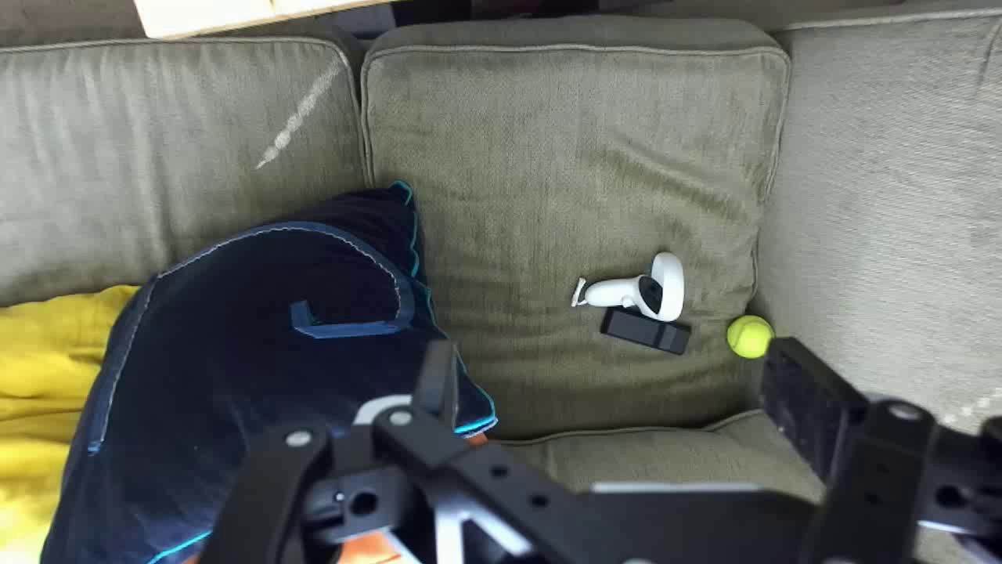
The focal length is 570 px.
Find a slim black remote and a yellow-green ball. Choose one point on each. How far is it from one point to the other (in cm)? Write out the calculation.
Slim black remote: at (646, 330), depth ~ 83.6 cm
Yellow-green ball: at (751, 336), depth ~ 83.2 cm
Difference across the image ~ 15.1 cm
Depth difference = 83.6 - 83.2 = 0.4 cm
Distance = sqrt(difference across the image**2 + depth difference**2) = sqrt(15.1**2 + 0.4**2) = 15.1 cm
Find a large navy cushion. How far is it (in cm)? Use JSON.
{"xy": [242, 353], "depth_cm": 49.2}
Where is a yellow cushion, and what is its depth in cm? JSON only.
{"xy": [63, 392], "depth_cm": 69.8}
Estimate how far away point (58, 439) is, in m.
0.654
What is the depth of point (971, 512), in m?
0.112
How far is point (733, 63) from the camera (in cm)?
74.7
